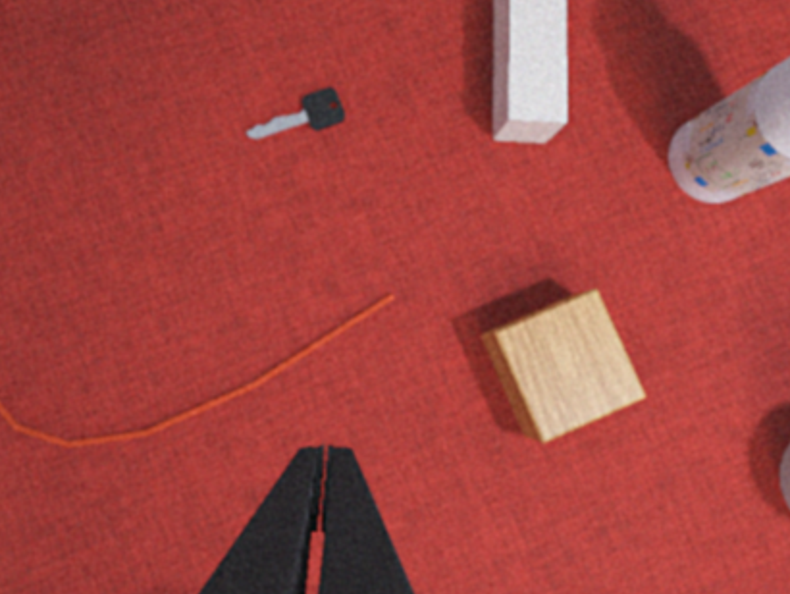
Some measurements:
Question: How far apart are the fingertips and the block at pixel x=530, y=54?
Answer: Approximately 25.5 cm.

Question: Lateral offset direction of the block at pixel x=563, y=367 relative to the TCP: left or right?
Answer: Right.

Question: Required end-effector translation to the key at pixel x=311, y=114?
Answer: 2.0 cm left, 4.3 cm up, 24.2 cm forward.

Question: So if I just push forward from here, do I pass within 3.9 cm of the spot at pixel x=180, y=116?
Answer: Nope.

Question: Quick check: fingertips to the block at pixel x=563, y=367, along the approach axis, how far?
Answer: Approximately 17.0 cm.

